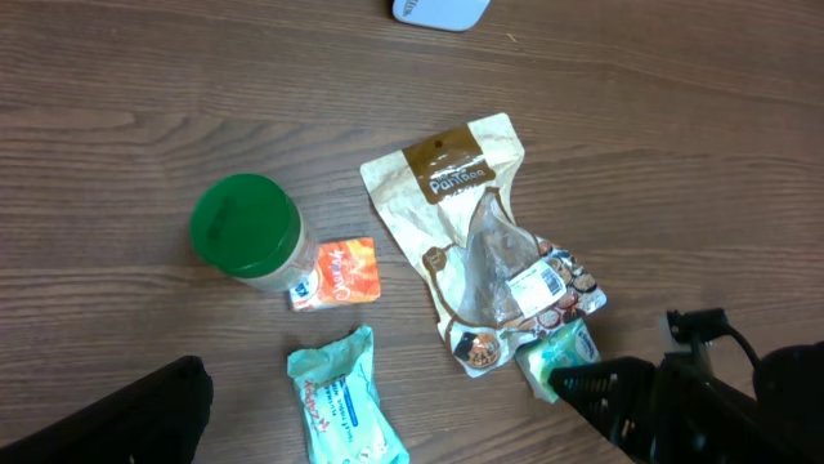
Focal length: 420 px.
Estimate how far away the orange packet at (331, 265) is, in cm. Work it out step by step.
True size: about 5.3 cm
Edges: (328, 242), (337, 306)
Size in the image = sqrt((337 - 328)^2 + (306 - 242)^2) = 65 px
Depth = focal length * true size / size in the image = 420 * 5.3 / 65 = 34.2 cm
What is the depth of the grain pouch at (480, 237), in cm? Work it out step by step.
True size: about 21.1 cm
Edges: (428, 140), (535, 338)
Size in the image = sqrt((535 - 428)^2 + (338 - 140)^2) = 225 px
Depth = focal length * true size / size in the image = 420 * 21.1 / 225 = 39.4 cm
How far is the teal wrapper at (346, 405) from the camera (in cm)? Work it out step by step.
True size: about 5.9 cm
Edges: (304, 418), (377, 396)
Size in the image = sqrt((377 - 304)^2 + (418 - 396)^2) = 76 px
Depth = focal length * true size / size in the image = 420 * 5.9 / 76 = 32.6 cm
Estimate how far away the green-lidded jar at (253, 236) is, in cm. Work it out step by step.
True size: about 6.1 cm
Edges: (220, 269), (290, 200)
Size in the image = sqrt((290 - 220)^2 + (269 - 200)^2) = 98 px
Depth = focal length * true size / size in the image = 420 * 6.1 / 98 = 26.1 cm
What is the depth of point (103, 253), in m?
0.316
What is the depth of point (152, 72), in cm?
33.9
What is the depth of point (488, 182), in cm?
41.3
